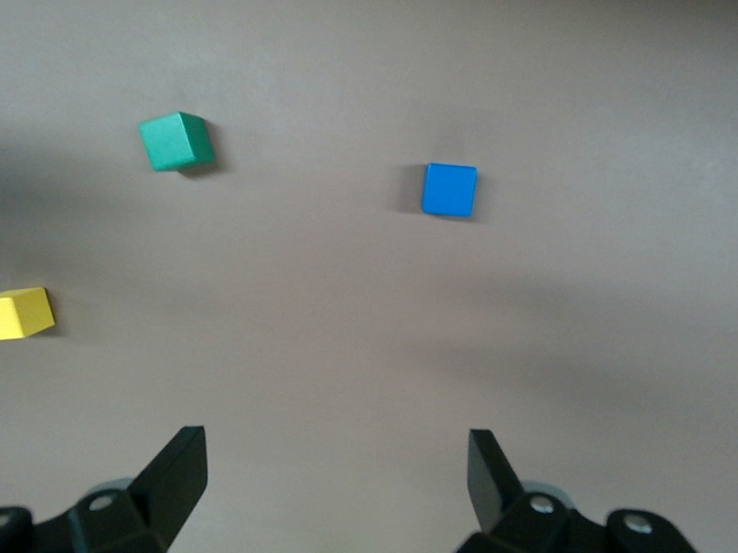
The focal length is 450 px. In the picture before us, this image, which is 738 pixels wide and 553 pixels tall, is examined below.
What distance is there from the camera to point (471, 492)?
144 mm

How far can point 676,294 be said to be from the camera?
1.644ft

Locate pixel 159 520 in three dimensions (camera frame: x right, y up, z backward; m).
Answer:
(-0.056, -0.064, -0.117)

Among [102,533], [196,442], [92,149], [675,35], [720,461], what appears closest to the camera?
[102,533]

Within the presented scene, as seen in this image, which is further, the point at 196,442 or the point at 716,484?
the point at 716,484

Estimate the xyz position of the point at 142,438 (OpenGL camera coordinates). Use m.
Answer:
(-0.306, -0.213, -0.589)

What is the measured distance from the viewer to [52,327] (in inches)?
22.09

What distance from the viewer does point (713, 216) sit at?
47.9 cm

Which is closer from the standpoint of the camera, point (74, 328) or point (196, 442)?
point (196, 442)

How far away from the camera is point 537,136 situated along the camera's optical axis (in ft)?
1.553

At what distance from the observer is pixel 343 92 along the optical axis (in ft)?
1.562

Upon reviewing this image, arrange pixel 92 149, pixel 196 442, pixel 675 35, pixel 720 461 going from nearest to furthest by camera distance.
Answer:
1. pixel 196 442
2. pixel 675 35
3. pixel 92 149
4. pixel 720 461

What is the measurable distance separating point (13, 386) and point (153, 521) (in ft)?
2.077

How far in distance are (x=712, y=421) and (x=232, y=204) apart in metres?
0.625

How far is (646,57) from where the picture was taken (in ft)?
1.474

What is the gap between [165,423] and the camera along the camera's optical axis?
58.2 centimetres

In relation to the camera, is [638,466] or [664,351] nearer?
[664,351]

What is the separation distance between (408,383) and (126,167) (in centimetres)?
41.7

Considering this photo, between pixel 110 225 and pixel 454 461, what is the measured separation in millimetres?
513

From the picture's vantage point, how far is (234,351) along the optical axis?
1.810 feet

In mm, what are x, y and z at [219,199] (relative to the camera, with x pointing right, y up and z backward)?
(-175, 90, -510)

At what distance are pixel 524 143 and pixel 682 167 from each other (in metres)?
0.170

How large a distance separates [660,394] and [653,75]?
36.0 cm
